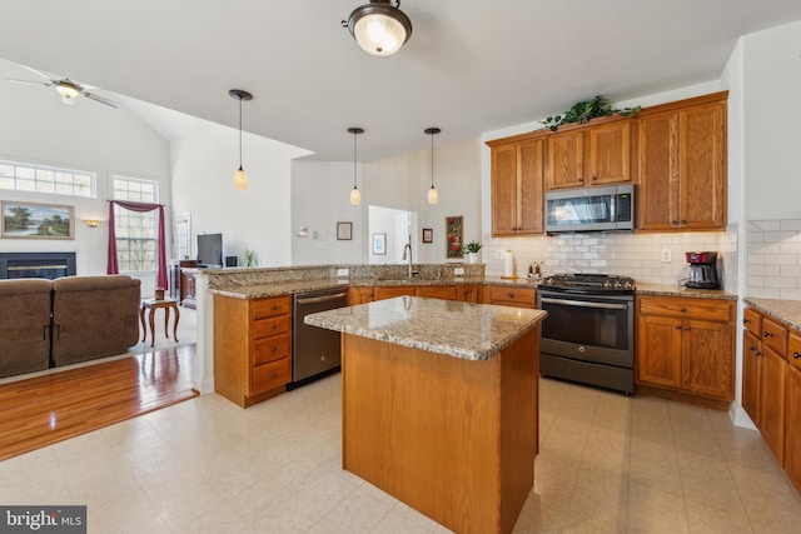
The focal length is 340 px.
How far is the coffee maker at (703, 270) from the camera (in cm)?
275.4
